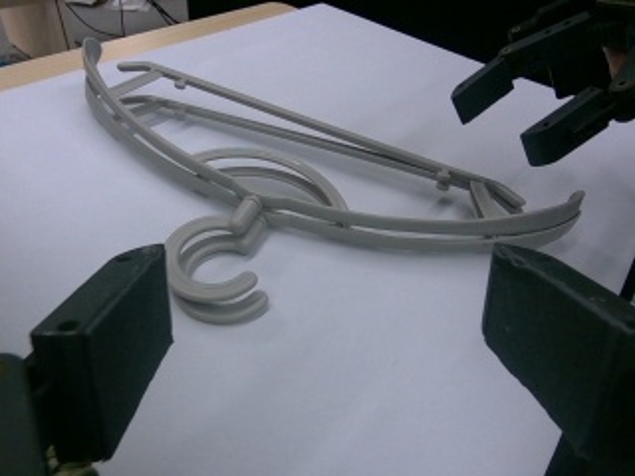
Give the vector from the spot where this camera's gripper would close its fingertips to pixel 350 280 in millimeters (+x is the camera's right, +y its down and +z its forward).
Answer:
(16, 20, 160)

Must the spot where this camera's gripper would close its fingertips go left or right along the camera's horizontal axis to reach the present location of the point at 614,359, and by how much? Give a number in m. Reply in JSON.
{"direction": "right", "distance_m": 0.041}

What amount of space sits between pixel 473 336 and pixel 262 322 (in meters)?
0.123

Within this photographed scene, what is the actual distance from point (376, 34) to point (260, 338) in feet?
1.656

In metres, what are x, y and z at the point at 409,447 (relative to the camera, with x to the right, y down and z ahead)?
(0.043, 0.099, 0.205)

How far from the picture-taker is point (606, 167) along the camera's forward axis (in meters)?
0.420

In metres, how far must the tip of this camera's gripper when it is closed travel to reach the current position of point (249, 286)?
0.130

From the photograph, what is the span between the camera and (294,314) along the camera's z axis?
248mm

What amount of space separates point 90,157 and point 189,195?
90 mm

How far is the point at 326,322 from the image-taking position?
24.7 centimetres

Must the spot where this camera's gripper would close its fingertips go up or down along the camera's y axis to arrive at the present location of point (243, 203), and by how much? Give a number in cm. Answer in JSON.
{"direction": "up", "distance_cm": 2.9}

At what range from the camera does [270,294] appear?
256mm

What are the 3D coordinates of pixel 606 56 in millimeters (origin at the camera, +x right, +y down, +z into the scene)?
(170, -107, 263)

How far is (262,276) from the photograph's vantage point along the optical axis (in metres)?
0.264

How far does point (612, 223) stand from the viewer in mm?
358

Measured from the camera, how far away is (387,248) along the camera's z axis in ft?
0.982

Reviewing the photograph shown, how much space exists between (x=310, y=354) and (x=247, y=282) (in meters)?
0.052

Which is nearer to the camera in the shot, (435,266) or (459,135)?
(435,266)

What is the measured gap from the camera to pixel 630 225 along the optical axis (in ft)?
1.180

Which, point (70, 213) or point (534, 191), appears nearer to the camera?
point (70, 213)

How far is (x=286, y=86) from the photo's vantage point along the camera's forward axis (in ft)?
1.474

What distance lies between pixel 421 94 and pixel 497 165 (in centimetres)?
13.3

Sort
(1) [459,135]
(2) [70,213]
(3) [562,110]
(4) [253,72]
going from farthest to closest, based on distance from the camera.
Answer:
(4) [253,72] → (1) [459,135] → (2) [70,213] → (3) [562,110]

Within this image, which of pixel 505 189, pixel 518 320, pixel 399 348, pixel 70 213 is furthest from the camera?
pixel 505 189

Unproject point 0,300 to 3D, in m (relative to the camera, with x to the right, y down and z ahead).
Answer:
(-0.173, 0.034, 0.223)

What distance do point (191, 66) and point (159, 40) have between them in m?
0.116
